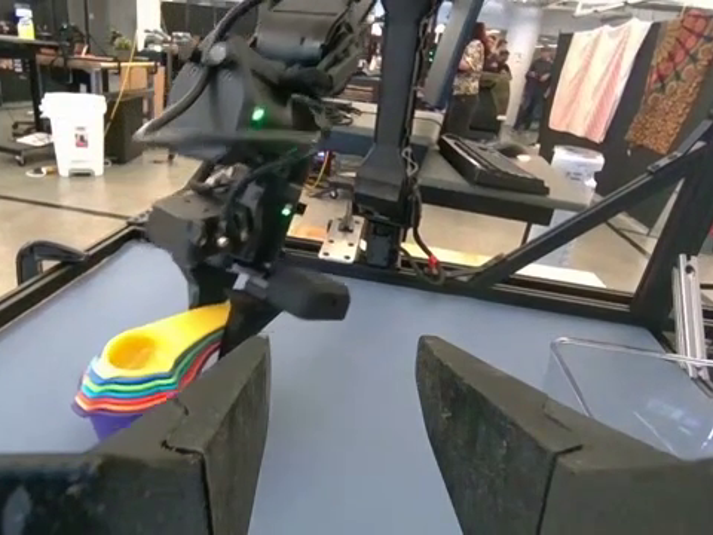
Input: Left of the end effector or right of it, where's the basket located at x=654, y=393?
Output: right
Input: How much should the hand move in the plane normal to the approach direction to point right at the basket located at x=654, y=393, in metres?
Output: right by 0.303 m, down by 0.190 m
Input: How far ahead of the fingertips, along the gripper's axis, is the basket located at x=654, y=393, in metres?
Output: 0.266 m
